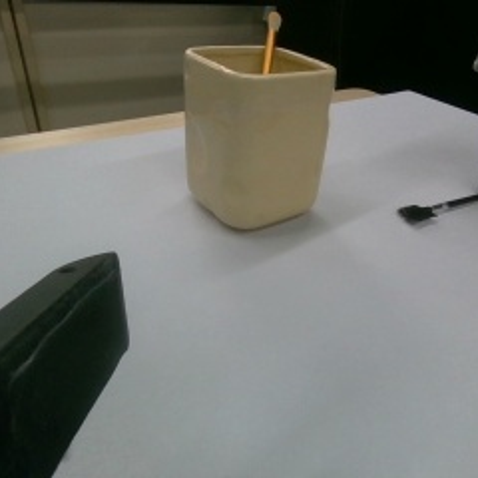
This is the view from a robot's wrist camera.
Operator: I'd like to know the width of the cup @ <259, 134>. Use mm. Digits only.
Robot: 98
Operator: How far does the cup @ <259, 134> extend at its longest in mm? Digits only.
Robot: 138
